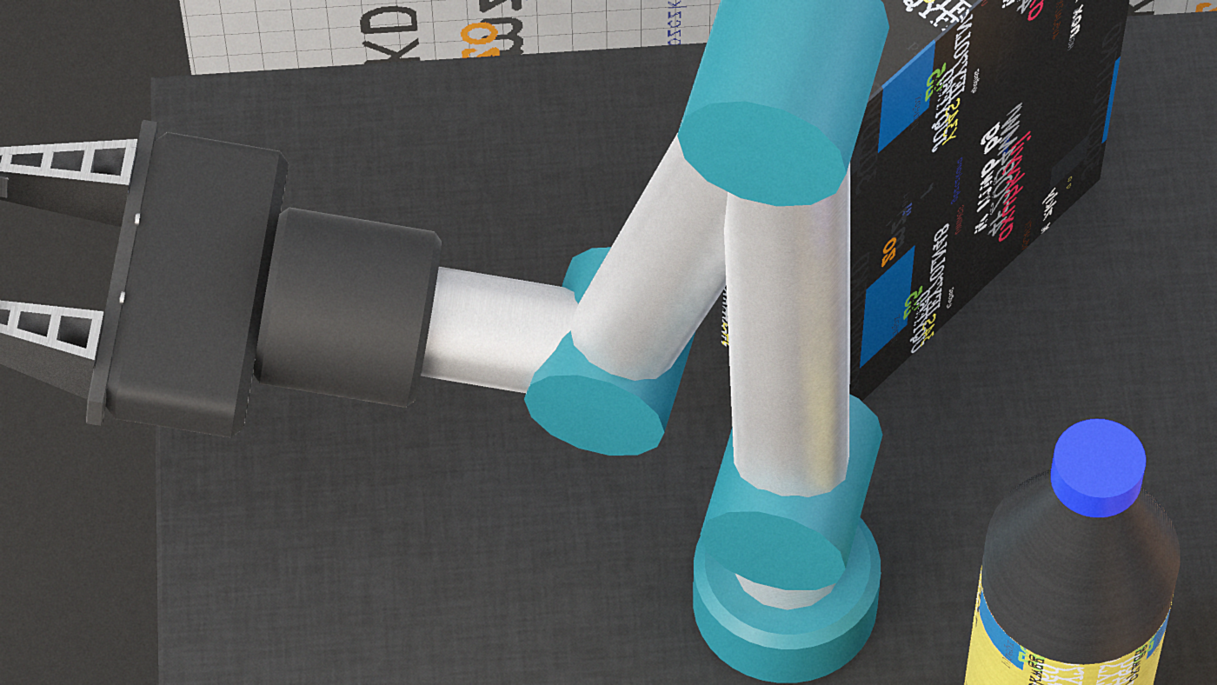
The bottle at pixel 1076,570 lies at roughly 4.4 feet from the camera.
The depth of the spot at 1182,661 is 5.0 feet.
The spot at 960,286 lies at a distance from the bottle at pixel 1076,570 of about 0.8 feet.
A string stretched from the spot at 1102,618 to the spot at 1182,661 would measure 0.6 feet.
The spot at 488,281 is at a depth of 4.9 feet.
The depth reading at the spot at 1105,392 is 5.2 feet.
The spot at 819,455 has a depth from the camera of 4.6 feet.
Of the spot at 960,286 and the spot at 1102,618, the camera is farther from the spot at 960,286.
